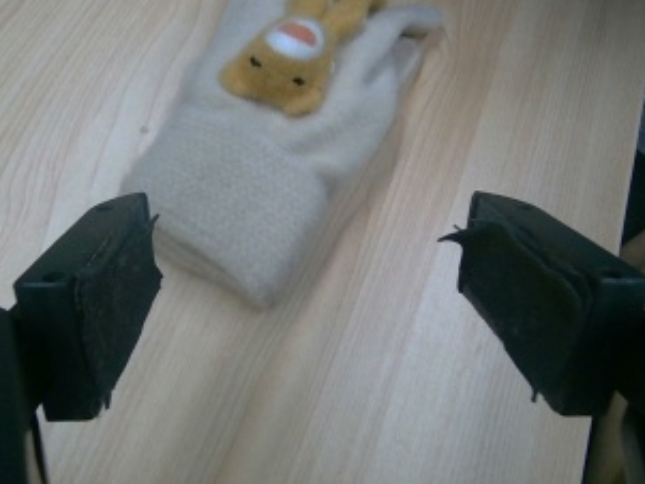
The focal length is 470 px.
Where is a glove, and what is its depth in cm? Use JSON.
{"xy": [243, 172], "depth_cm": 17.9}
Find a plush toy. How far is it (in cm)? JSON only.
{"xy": [277, 73], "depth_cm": 18.0}
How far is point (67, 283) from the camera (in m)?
0.069
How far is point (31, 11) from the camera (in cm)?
24.9
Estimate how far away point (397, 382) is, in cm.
19.5
